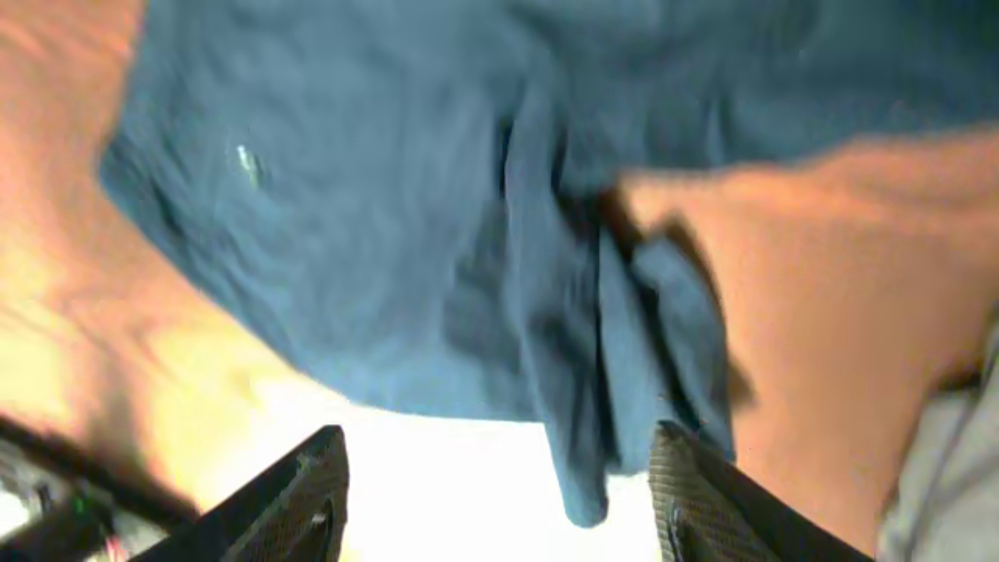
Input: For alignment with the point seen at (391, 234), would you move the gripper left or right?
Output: Left, I think.
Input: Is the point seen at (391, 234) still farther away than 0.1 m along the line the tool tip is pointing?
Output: yes
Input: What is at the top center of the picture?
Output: It is a piece of dark blue fabric, possibly a garment.
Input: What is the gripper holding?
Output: Nothing; its fingers are open
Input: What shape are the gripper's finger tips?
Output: Rounded, tapering tips
